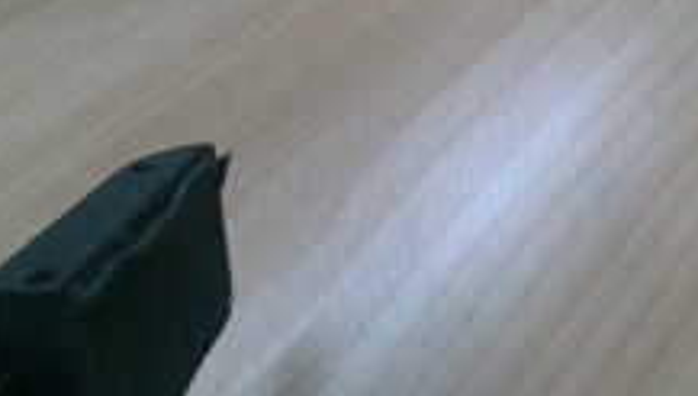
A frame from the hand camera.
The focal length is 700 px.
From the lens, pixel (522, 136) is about 150 millimetres away.
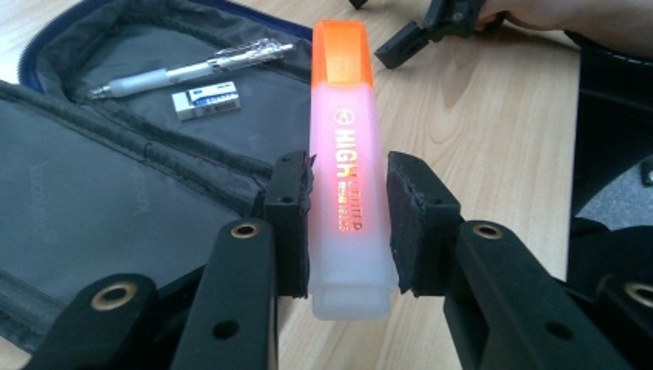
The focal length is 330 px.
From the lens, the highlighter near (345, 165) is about 114 millimetres away.
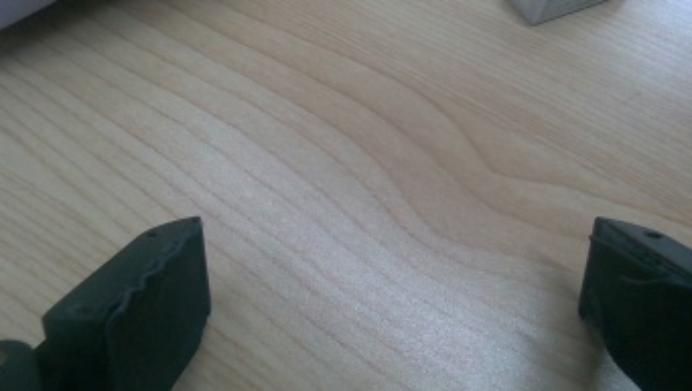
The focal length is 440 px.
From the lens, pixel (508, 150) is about 120 millimetres away.
